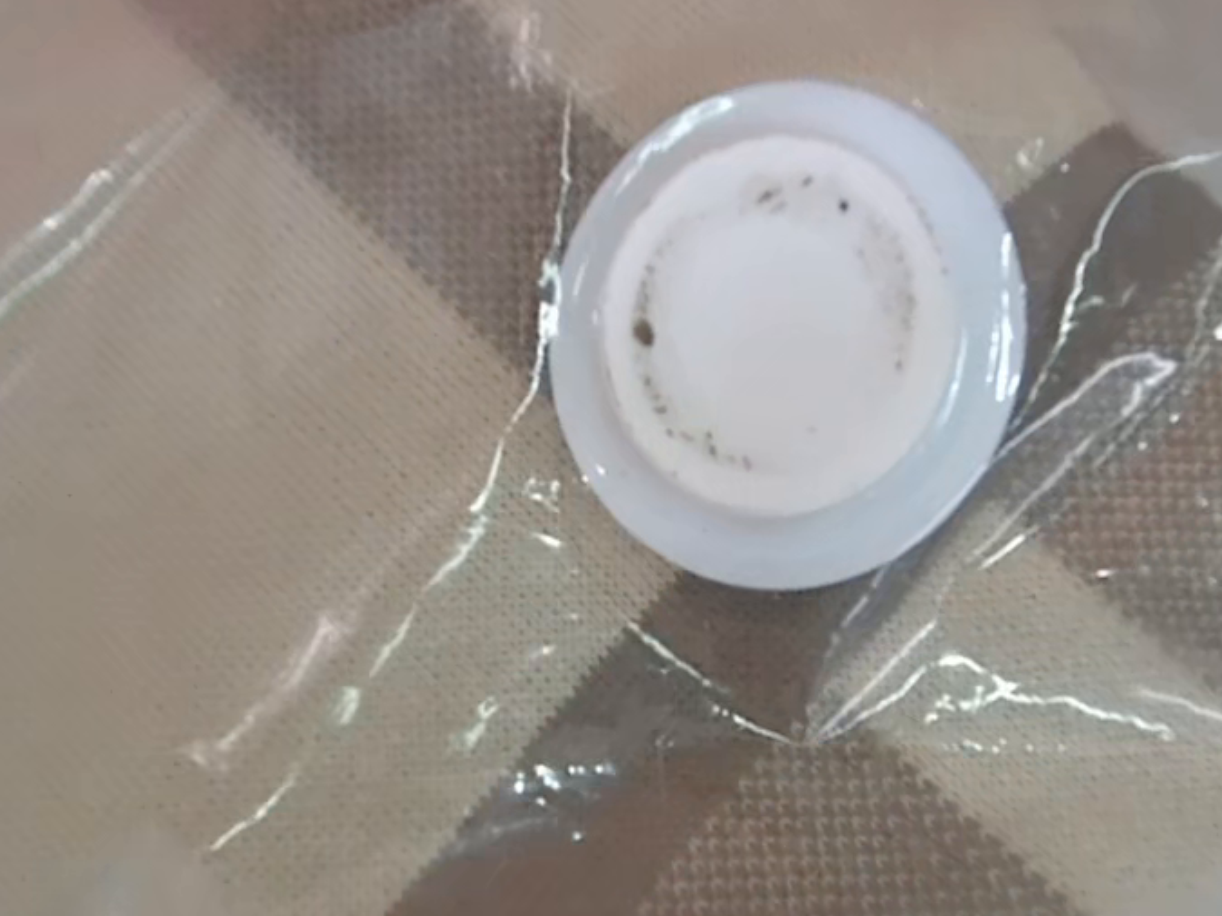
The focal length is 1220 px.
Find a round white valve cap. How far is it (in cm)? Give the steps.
Pixel: (788, 337)
Edges: (559, 310), (1020, 359)
Size in the image = sqrt((1020 - 559)^2 + (359 - 310)^2) = 464 px
True size: about 4.5 cm
Distance = focal length * true size / size in the image = 1220 * 4.5 / 464 = 11.8 cm
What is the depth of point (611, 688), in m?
0.126
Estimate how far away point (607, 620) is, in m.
0.126
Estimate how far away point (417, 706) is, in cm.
12.5
